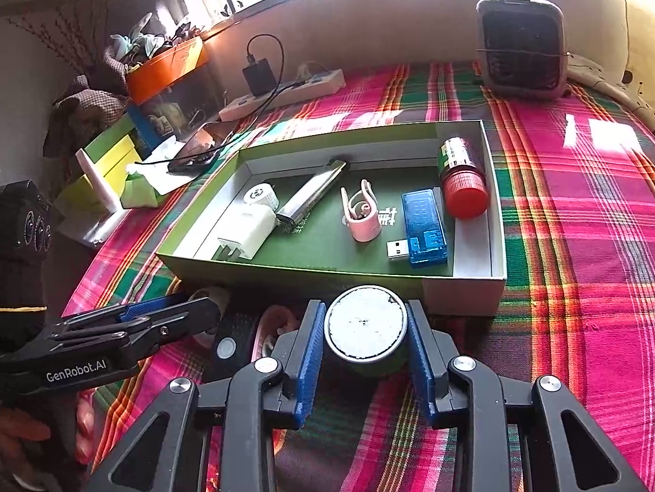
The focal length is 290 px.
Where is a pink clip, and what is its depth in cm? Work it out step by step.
Location: (361, 214)
Edges: (344, 214), (377, 208)
Span in pixels = √((377 − 344)² + (214 − 208)²) = 34 px
Physical span ≈ 2.3 cm
Depth = focal length × physical span ÷ span in pixels = 290 × 2.3 ÷ 34 = 19.6 cm
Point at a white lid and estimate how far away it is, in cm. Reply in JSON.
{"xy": [367, 321], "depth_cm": 11.0}
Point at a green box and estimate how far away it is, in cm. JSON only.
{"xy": [316, 261], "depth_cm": 19.5}
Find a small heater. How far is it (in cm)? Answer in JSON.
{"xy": [522, 39], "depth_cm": 24.5}
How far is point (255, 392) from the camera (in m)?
0.07
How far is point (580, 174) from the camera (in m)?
0.19
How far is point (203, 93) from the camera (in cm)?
59.4
